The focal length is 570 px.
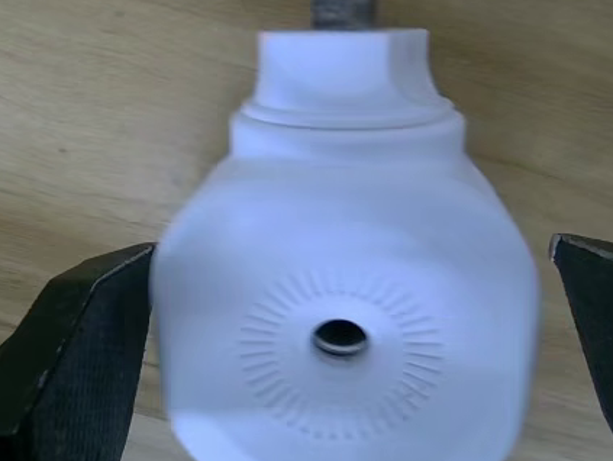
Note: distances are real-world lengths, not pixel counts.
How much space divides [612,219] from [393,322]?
60mm

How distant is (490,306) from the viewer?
0.269 ft

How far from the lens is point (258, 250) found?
8.2 centimetres

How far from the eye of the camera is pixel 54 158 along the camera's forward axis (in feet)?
0.40

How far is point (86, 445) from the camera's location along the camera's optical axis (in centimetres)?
7.1

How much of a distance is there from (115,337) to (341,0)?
61mm

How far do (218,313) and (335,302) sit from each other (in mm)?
18

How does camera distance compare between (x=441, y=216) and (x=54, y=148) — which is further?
(x=54, y=148)

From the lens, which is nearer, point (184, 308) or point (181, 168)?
point (184, 308)

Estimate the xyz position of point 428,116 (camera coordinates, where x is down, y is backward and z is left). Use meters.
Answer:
(-0.017, -0.085, -0.018)

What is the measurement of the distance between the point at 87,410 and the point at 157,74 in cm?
6.8

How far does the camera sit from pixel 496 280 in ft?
0.27

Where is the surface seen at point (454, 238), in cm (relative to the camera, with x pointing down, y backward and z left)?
(0.1, -8.0, -2.1)

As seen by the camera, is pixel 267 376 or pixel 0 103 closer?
pixel 267 376

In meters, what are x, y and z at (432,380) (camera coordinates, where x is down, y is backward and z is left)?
(0.023, -0.087, -0.019)

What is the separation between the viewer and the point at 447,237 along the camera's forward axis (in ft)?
0.26

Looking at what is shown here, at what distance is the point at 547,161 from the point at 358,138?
1.94 inches

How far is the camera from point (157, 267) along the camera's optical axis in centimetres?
8.9

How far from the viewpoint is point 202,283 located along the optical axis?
0.09 meters

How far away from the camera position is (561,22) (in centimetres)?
10.1

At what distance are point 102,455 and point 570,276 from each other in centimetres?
7.9
